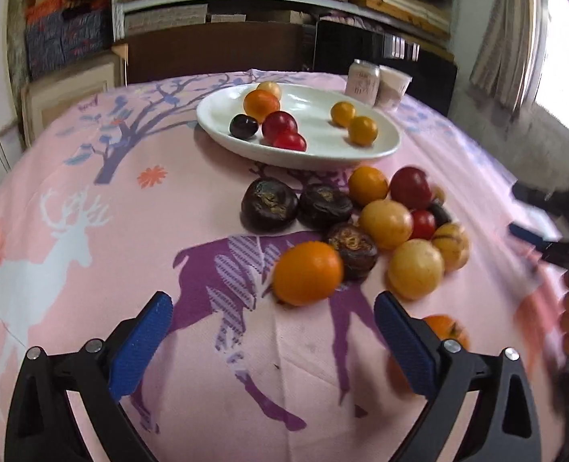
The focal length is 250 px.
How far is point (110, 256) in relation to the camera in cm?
15.1

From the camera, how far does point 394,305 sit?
97mm

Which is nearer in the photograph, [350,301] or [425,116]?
[350,301]

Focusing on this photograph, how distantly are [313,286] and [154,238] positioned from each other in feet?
0.400

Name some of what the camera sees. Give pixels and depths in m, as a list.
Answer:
- orange [261,104]: 0.272 m
- dark plum [243,126]: 0.250 m
- white oval plate [357,158]: 0.204 m

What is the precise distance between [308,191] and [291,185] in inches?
1.67

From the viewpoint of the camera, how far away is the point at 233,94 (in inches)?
12.83

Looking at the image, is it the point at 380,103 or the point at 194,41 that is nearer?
the point at 380,103

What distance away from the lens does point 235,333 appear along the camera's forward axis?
0.431ft

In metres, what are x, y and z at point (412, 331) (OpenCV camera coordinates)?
(0.048, 0.038, 0.079)

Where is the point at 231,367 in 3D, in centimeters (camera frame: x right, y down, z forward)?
(-2.8, 7.4, 11.8)

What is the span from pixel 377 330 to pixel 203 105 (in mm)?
295

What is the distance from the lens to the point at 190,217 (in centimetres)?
18.6

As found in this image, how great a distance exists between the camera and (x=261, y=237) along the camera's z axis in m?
0.182

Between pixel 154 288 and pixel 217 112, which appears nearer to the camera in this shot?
pixel 154 288

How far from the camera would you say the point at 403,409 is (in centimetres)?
10.4

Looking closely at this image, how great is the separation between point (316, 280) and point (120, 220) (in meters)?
0.164

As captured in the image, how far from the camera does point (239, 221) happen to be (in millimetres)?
190
